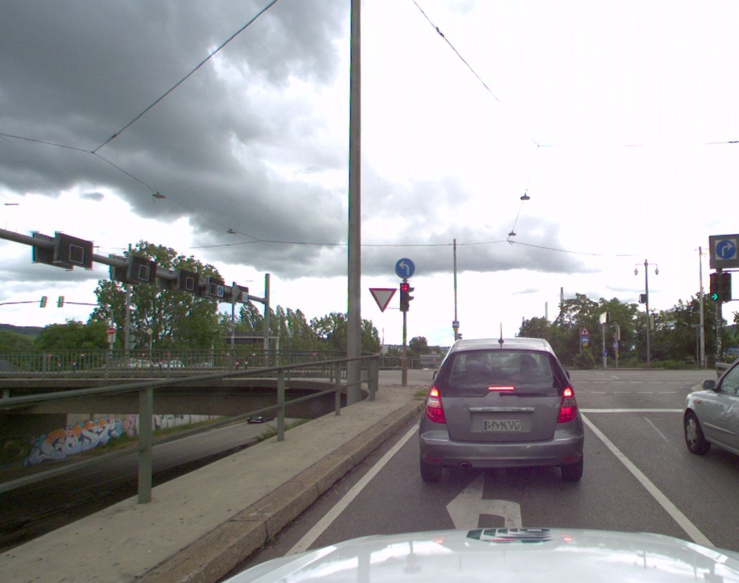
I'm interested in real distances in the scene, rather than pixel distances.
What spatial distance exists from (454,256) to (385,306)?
32.2m

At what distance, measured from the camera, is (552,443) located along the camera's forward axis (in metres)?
4.68

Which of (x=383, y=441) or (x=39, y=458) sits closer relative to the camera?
(x=383, y=441)

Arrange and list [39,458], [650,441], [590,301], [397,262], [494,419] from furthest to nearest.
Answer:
1. [590,301]
2. [39,458]
3. [397,262]
4. [650,441]
5. [494,419]

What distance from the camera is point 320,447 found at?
21.6ft

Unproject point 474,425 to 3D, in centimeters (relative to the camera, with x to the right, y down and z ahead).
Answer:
(107, 133, 496)

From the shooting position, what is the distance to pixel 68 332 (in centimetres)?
7107

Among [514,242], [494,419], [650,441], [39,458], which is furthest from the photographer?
[39,458]

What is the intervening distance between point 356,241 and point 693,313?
44.3m

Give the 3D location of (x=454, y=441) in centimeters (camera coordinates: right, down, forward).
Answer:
(84, 145, 486)

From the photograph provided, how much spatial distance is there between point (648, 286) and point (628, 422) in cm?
2140

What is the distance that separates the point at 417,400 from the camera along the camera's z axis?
38.1ft

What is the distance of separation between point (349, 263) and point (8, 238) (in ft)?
57.6

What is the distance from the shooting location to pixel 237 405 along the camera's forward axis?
65.1 feet

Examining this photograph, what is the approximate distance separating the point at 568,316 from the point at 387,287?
61.0m

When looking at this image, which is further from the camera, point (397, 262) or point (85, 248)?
point (85, 248)

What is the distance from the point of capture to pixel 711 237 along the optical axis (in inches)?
529

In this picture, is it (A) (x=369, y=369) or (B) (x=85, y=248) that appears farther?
(B) (x=85, y=248)

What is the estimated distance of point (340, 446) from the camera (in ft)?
21.8

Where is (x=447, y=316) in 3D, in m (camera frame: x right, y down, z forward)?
(6.92, 2.10, 43.61)

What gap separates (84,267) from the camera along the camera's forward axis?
2719cm

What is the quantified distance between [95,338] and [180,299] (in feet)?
47.8

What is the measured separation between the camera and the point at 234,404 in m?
19.8
